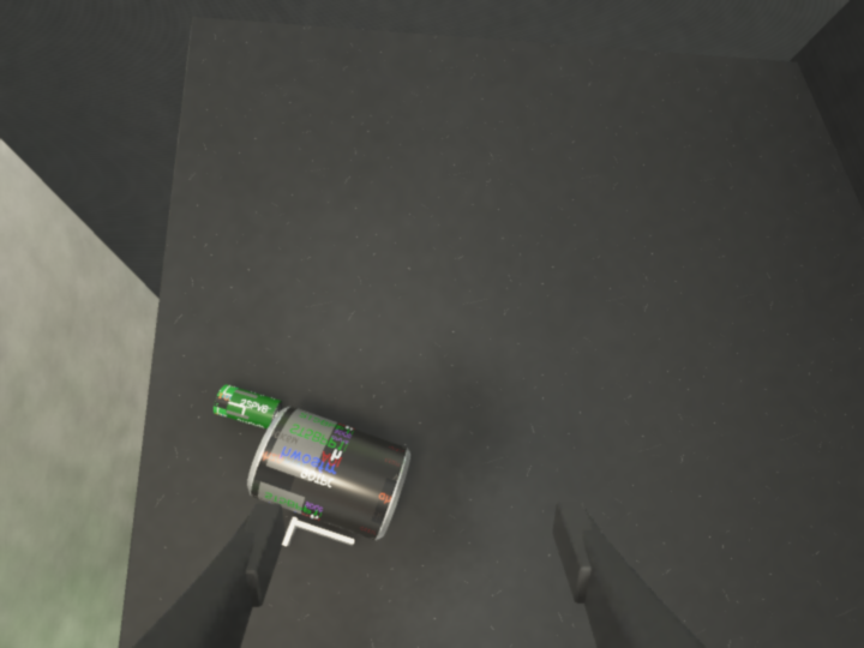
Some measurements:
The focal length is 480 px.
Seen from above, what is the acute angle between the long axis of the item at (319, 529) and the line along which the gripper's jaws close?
18°.
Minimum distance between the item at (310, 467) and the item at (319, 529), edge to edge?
16 mm.
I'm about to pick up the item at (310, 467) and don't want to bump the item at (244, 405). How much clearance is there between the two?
8 mm.
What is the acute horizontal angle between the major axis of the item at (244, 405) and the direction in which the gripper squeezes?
15°.
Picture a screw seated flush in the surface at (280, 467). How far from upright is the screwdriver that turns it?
17°.
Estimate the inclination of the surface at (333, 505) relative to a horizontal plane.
40°.
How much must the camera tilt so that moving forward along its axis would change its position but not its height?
68°.
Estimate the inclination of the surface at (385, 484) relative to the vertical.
85°.
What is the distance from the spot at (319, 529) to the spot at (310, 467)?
82 mm.
